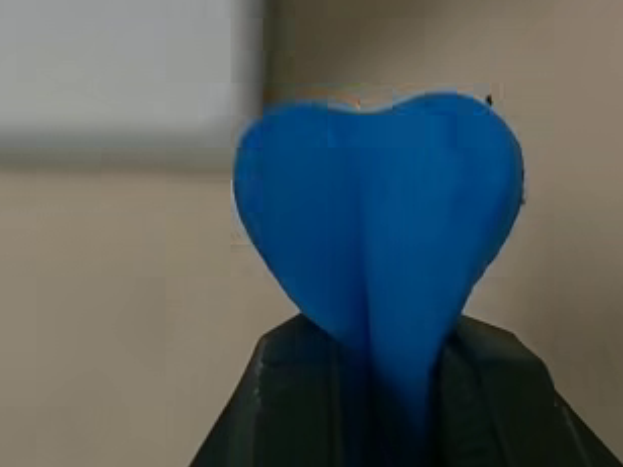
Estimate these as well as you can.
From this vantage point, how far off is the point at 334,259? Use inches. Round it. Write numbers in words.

Three inches.

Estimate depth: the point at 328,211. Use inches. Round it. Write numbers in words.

Three inches.

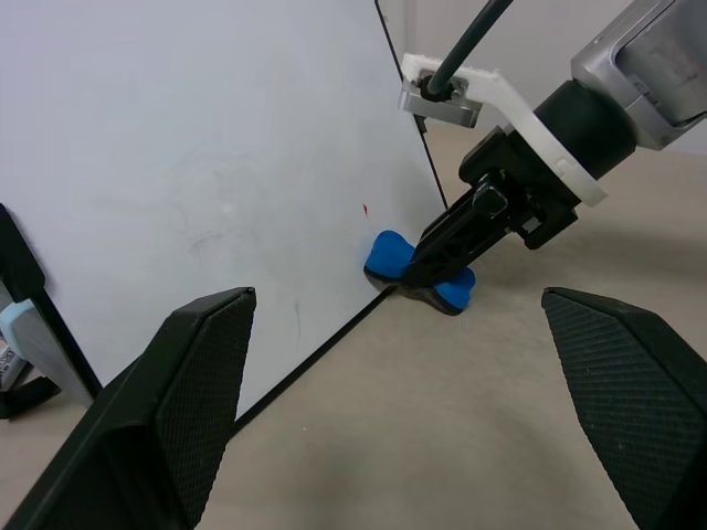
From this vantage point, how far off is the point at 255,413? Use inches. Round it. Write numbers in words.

Seven inches.

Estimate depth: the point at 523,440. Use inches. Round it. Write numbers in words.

Seven inches.

